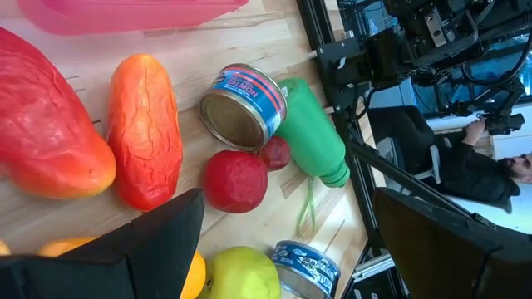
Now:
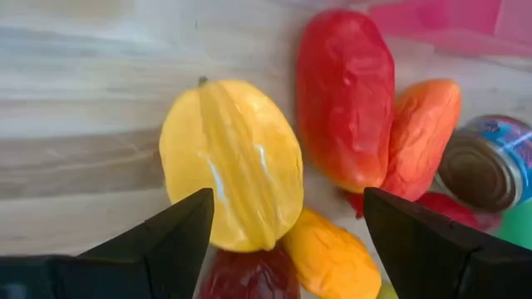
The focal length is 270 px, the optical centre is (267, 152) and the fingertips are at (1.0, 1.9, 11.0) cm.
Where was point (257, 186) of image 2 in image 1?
out of view
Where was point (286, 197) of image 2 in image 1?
out of view
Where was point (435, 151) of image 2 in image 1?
[161, 119]
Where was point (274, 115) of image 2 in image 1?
out of view
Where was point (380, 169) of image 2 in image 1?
[96, 161]
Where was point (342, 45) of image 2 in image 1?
out of view
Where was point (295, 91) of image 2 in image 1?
out of view
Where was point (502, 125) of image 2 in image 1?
[227, 74]
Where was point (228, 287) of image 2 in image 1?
out of view
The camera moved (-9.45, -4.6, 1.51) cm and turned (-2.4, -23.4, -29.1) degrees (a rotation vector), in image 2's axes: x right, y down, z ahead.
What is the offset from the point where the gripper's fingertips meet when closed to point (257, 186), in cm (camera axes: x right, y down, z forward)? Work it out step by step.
Match in image 1: out of view, so can't triangulate
Estimated depth ≈ 13.9 cm
Right of the camera = (x - centre x) * depth / focal length = (257 - 267) * 13.9 / 270 = -0.5 cm
Down from the camera = (y - centre y) * depth / focal length = (186 - 152) * 13.9 / 270 = 1.8 cm
From the fingertips = (right, down, depth) - fingertips = (-0.5, 1.8, 13.9) - (1.0, 1.9, 11.0) = (-1.5, -0.1, 2.9) cm
If I closed now, would that point be between the fingertips? no
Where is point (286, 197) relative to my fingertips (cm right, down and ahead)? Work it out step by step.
Match in image 1: out of view, so can't triangulate
Estimated depth ≈ 15.1 cm
Right of the camera = (x - centre x) * depth / focal length = (286 - 267) * 15.1 / 270 = 1.1 cm
Down from the camera = (y - centre y) * depth / focal length = (197 - 152) * 15.1 / 270 = 2.5 cm
From the fingertips = (right, down, depth) - fingertips = (1.1, 2.5, 15.1) - (1.0, 1.9, 11.0) = (0.1, 0.6, 4.1) cm
If I closed now, would that point be between the fingertips? no
